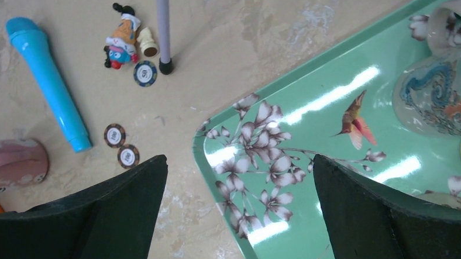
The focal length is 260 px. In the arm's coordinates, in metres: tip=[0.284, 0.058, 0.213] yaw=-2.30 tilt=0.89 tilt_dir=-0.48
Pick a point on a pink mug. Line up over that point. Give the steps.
Pink mug: at (18, 159)
Spot straight below the gripper: (282, 156)
Gap right in the image ≈ -0.369 m
Gap up in the image ≈ -0.006 m
Image right, in the arm's axes = (cos(yaw), sin(yaw)) = (cos(-2.30), sin(-2.30)) = (-0.666, -0.746)
Image up, in the arm's axes = (-sin(yaw), cos(yaw)) = (0.746, -0.666)
Move = gap right × image right + gap up × image up = -0.369 × (-0.666, -0.746) + (-0.006) × (0.746, -0.666) = (0.241, 0.279) m
Goal = tip + move = (0.284, 0.058) + (0.241, 0.279) = (0.525, 0.337) m
Distance to move = √(0.241² + 0.279²) = 0.369 m
Lined up to begin with (within 0.02 m)? 0.369 ≥ 0.02, so no
